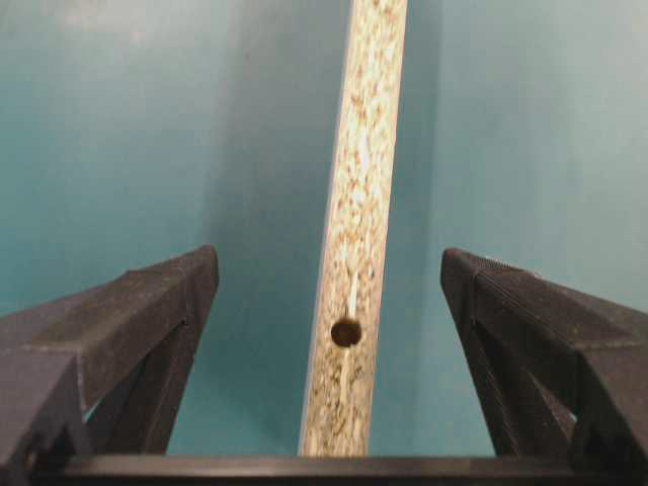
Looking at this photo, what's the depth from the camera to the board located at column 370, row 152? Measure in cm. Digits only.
17.9
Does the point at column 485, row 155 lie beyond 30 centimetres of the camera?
no
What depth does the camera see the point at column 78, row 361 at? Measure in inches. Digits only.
3.5
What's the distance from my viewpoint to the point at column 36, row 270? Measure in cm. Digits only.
21.0
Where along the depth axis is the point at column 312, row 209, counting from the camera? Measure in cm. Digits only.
22.0
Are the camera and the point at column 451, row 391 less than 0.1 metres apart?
no
